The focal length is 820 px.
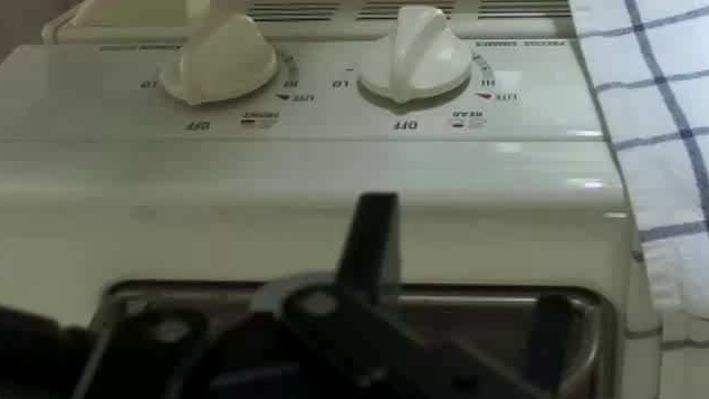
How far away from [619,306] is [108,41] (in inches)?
10.85

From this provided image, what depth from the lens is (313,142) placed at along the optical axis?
0.336 m

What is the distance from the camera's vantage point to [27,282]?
0.376 m

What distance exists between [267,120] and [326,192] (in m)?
0.053

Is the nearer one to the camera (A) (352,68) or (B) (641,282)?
(B) (641,282)

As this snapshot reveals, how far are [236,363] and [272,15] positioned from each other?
32.1 cm

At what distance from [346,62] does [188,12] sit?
0.333 ft

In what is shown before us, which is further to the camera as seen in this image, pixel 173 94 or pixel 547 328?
pixel 173 94

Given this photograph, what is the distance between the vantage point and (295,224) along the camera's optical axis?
32.7 centimetres

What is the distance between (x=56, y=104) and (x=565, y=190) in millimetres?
228

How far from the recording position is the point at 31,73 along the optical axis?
0.405m

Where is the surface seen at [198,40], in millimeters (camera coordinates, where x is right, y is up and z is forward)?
(-66, 69, 360)

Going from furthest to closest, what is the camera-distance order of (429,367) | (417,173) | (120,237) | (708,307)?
(120,237)
(417,173)
(708,307)
(429,367)

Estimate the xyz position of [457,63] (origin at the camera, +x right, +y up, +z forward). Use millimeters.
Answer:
(44, 58, 342)

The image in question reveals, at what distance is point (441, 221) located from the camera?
0.313 meters

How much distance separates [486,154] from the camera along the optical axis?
1.033ft

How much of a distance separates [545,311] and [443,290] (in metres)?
0.042

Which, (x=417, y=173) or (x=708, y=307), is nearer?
(x=708, y=307)

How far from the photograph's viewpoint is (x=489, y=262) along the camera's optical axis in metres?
0.320

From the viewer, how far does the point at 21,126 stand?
0.372 m

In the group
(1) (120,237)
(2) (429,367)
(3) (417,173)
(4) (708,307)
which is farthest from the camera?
(1) (120,237)

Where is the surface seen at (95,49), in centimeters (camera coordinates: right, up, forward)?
(-12.4, 7.3, 41.4)

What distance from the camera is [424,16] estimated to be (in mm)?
345
